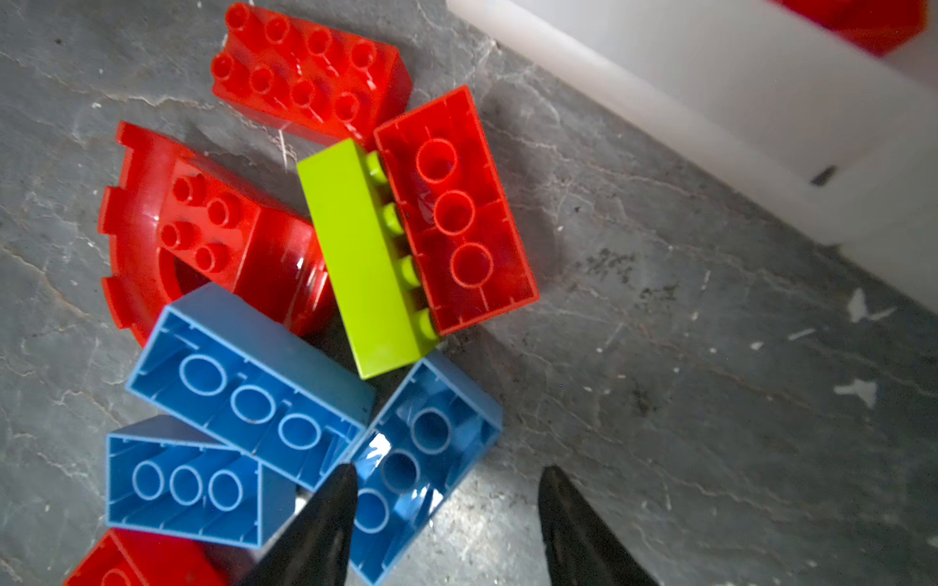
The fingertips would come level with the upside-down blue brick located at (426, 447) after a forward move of 0.9 centimetres.
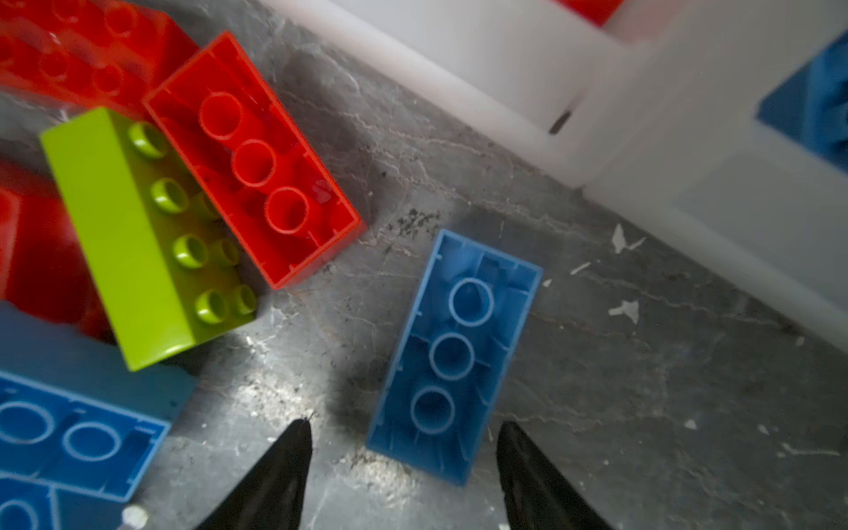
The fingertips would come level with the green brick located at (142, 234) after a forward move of 1.3 centimetres.
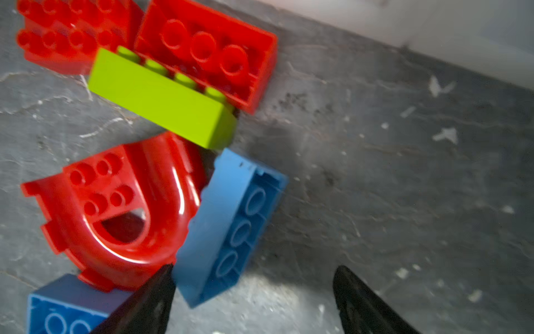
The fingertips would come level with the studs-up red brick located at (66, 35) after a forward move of 6.1 centimetres.
